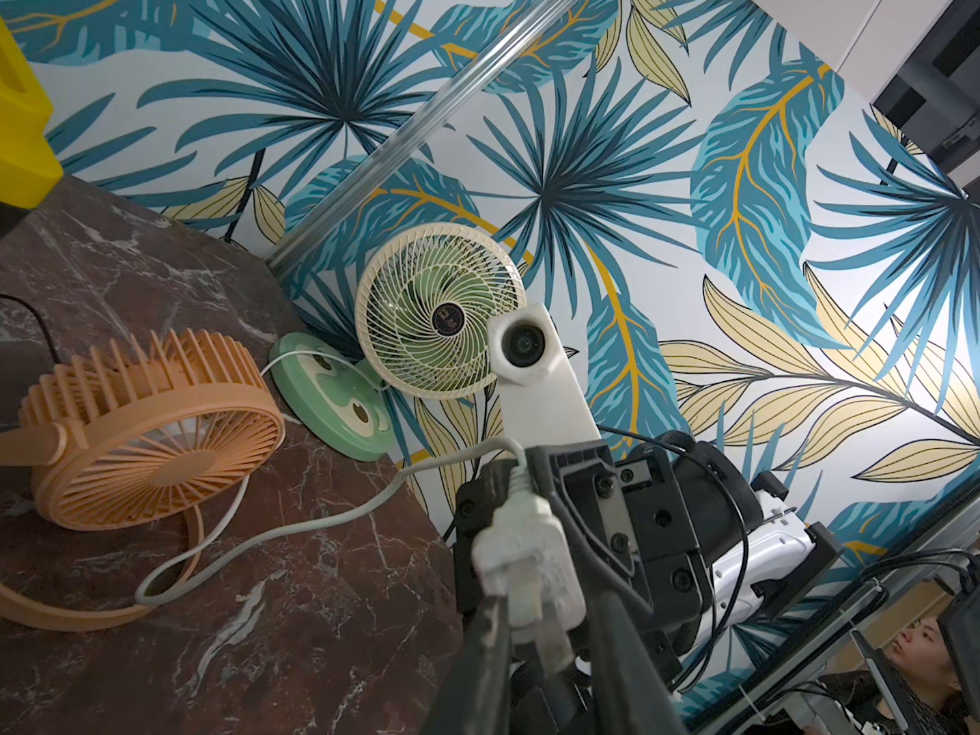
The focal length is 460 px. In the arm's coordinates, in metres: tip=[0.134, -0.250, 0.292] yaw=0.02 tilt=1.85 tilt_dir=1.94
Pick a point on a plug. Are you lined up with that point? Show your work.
Plug: at (529, 563)
Spot straight below the gripper: (547, 612)
Error right in the picture ≈ -0.010 m
Error up in the picture ≈ -0.001 m
Picture right, in the arm's axes = (cos(yaw), sin(yaw)) = (cos(0.02), sin(0.02)) = (1.000, 0.020)
Picture up, in the arm's axes = (-sin(yaw), cos(yaw)) = (-0.020, 1.000)
Move = error right * picture right + error up * picture up = -0.010 * (1.000, 0.020) + (-0.001) * (-0.020, 1.000) = (-0.010, -0.001) m
Goal = tip + move = (0.134, -0.250) + (-0.010, -0.001) = (0.124, -0.251) m
Length of the move = sqrt((-0.010)^2 + (-0.001)^2) = 0.010 m
Lined up (within 0.02 m)? 0.010 < 0.02, so yes
